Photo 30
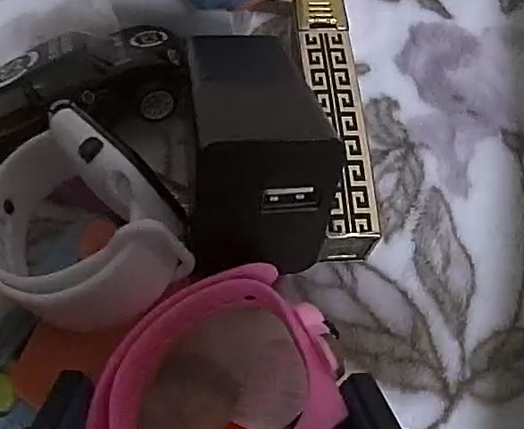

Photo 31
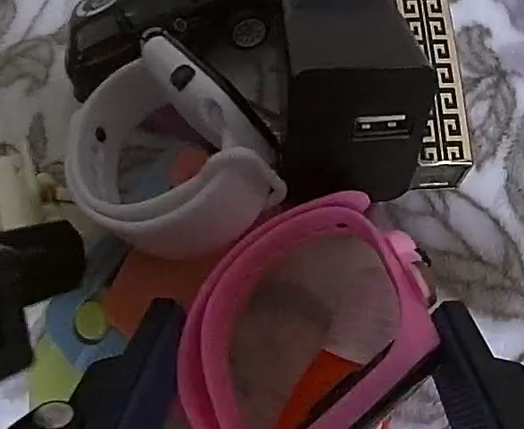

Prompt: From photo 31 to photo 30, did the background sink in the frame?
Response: Yes.

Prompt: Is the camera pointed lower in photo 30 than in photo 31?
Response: No.

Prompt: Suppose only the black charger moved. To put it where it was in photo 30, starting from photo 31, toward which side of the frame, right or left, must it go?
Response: Left.

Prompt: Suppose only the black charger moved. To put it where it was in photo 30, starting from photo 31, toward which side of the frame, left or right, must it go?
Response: Left.

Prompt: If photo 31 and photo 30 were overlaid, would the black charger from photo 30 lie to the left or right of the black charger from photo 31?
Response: Left.

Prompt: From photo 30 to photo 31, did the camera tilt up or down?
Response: Down.

